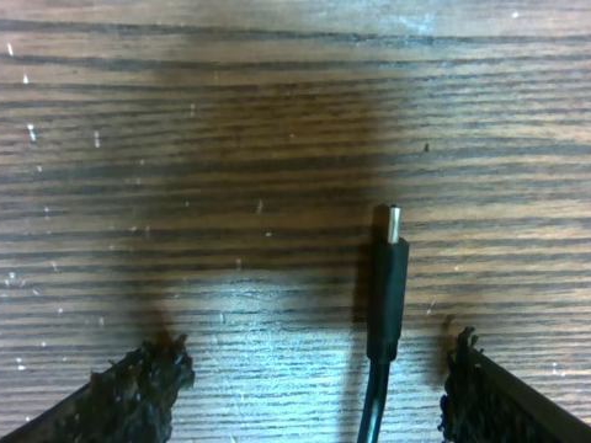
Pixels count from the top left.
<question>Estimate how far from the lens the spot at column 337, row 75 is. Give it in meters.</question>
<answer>Approx. 0.079 meters.</answer>
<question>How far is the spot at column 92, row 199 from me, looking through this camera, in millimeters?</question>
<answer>Approx. 88 millimeters.</answer>
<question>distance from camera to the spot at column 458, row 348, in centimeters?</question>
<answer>Approx. 9.1 centimeters.</answer>
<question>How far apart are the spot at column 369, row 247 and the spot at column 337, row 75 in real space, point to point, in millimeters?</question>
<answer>Approx. 38 millimeters.</answer>
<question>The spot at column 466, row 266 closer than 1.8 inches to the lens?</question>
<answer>No.</answer>
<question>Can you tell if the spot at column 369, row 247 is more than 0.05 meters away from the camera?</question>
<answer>Yes.</answer>
